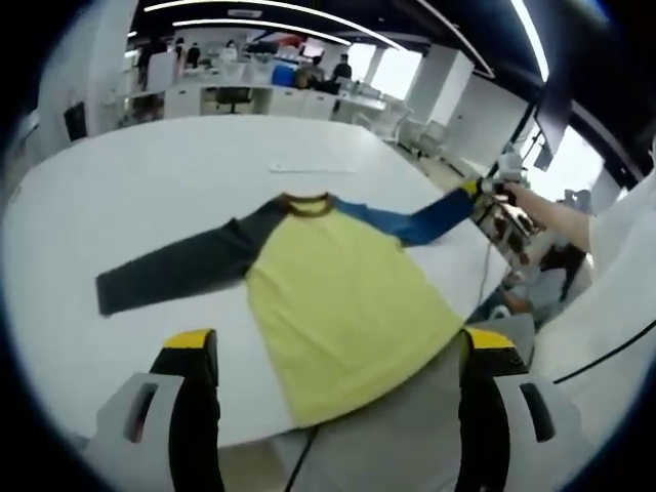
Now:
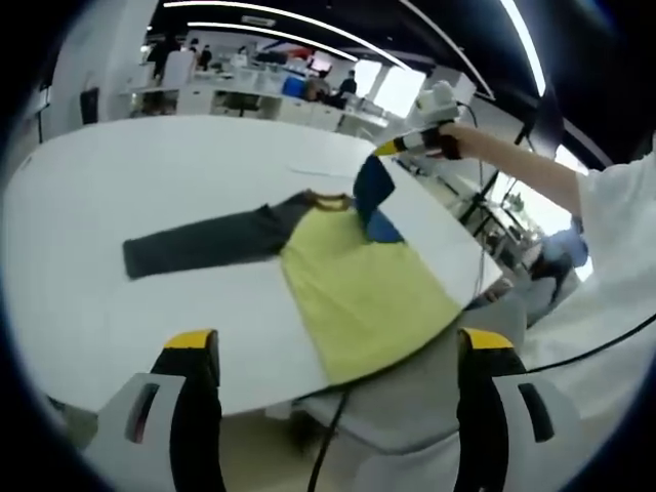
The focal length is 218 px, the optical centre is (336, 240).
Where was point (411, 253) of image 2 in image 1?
[404, 258]
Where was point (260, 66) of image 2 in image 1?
[251, 57]
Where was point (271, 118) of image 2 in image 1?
[261, 111]
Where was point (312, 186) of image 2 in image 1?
[289, 188]
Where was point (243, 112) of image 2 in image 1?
[234, 106]
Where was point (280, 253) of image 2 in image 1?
[246, 277]
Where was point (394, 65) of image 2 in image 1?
[388, 46]
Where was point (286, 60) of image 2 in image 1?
[277, 50]
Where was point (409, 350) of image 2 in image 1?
[394, 380]
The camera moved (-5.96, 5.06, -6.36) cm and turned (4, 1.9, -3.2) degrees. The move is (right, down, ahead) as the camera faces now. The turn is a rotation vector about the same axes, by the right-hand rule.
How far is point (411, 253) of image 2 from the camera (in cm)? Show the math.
In image 1: (404, 258)
Lens distortion: small
Without the rotation = (404, 258) rotated by (-4, -1.9, 3.2) degrees = (395, 277)
Shift in y = 277 - 253 = 24 px
Pixels from centre = 277 - 240 = 37 px
Depth = (focal length × move down - pixels from centre × move ahead) / shift = (218 × 5.06 - 37 × (-6.36)) / 24 = (1103.08 - (-235.32)) / 24 = 1338.4 / 24 = 55.8 cm
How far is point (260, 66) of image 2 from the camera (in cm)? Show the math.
In image 1: (251, 57)
Lens distortion: too large to triangulate
Depth ≈ 429.6 cm
